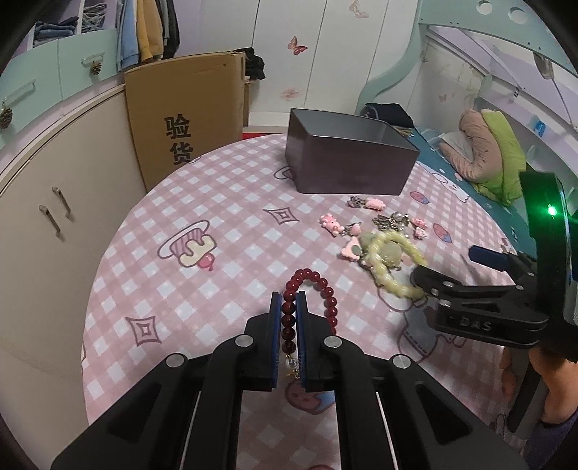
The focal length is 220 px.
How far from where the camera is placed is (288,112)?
136.8 cm

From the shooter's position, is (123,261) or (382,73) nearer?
(123,261)

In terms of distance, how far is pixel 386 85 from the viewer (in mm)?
1193

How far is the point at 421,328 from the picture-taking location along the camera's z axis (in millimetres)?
149

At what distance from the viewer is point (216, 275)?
0.16m

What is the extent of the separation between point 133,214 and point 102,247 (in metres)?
0.64

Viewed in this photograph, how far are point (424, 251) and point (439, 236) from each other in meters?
0.04

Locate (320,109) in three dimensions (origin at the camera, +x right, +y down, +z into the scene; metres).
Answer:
(0.214, -0.940, 1.371)

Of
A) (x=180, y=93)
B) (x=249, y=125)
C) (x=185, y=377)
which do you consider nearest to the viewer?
(x=185, y=377)

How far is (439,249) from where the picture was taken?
211 mm

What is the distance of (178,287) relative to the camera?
14.9cm

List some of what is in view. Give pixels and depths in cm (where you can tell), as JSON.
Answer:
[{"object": "dark red bead bracelet", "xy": [327, 293]}, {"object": "dark open box", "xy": [346, 159], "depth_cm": 21.2}, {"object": "cardboard carton", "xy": [188, 115], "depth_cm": 66.6}]

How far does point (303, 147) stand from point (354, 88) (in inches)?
58.96

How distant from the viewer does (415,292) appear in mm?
167

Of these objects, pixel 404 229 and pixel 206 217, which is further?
pixel 404 229

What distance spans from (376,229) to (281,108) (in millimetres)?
1454

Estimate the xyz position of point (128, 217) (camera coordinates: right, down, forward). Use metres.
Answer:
(-0.166, -0.025, 0.185)

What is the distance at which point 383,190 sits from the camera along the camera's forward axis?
254 millimetres
